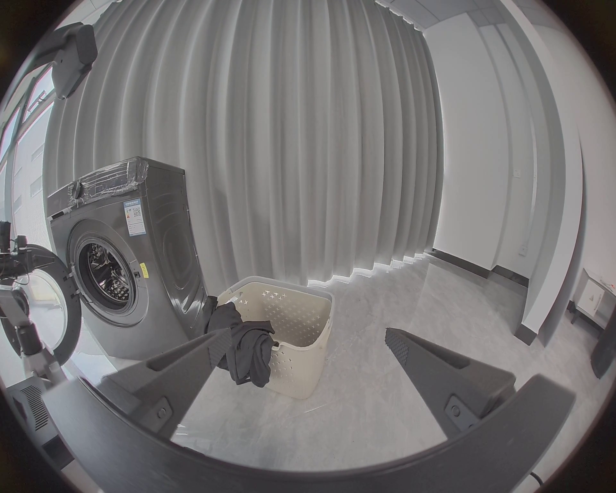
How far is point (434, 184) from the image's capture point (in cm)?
141.6

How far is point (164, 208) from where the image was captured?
1.623ft

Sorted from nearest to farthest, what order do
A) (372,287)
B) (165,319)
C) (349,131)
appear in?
(165,319) → (349,131) → (372,287)

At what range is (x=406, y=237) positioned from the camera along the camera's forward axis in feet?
4.70

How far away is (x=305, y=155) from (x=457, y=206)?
5.473 ft

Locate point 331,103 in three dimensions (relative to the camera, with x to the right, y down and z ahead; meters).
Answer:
(0.145, -0.882, 0.832)

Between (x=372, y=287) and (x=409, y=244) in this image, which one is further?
(x=409, y=244)

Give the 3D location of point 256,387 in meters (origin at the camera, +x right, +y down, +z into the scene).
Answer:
(-0.201, 0.551, 0.511)

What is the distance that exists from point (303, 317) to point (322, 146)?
95.1 cm

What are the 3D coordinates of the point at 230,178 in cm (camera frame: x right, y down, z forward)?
(-40.9, -35.6, 79.8)

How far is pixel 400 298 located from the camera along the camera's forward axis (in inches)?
40.96

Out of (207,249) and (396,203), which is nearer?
(207,249)

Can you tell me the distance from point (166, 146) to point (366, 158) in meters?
1.26

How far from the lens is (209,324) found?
41.1 centimetres

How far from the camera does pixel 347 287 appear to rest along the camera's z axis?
121.4 cm

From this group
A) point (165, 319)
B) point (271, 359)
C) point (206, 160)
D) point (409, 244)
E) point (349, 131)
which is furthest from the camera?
point (409, 244)

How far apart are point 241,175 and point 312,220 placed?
0.52m

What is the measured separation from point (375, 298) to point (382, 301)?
5.5 centimetres

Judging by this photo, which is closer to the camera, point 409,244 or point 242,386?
point 242,386

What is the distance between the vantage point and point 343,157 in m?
1.01

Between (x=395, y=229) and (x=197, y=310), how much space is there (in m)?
1.52

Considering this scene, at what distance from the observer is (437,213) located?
156.3 centimetres

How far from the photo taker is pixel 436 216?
1.58 meters
